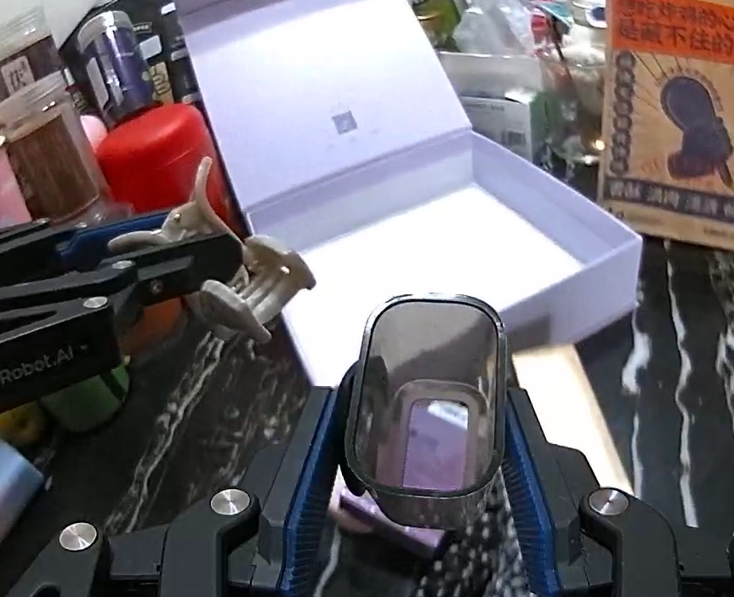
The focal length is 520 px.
At what distance from the camera does the spot at pixel <582, 65> appear, in centimetres? Number only.
48.1
How far away from the viewer does the spot at pixel <597, 490> sit, in centimetres? Number only.
8.0
please estimate depth for the spot at pixel <707, 88>
(in centimetres) Number only.
28.5
